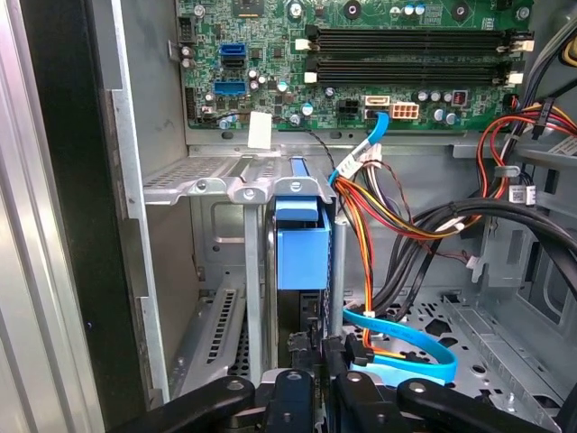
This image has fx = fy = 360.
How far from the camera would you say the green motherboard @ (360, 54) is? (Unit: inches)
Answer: 9.9 inches
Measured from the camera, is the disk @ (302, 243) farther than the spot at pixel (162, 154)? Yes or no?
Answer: no
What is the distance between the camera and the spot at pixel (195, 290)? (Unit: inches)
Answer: 11.5 inches
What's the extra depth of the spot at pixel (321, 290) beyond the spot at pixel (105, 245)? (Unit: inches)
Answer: 1.2 inches
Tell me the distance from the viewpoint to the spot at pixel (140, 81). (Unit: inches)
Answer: 7.5 inches
